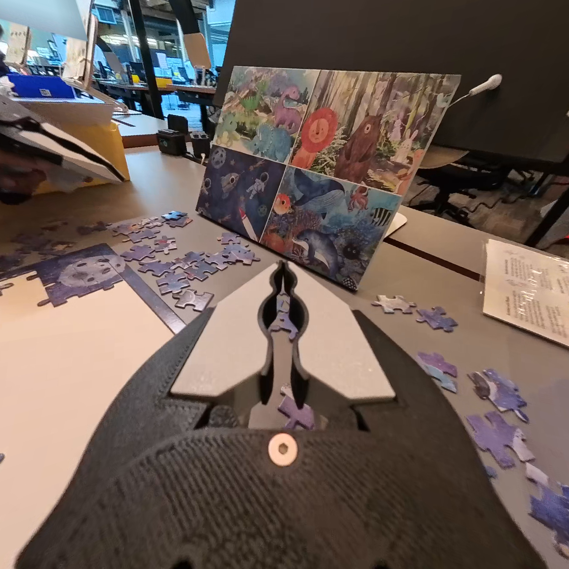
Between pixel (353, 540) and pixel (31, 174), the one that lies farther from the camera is pixel (31, 174).
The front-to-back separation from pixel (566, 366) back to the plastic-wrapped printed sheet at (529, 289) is 8.2 cm.
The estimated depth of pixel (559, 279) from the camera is 32.3 cm.
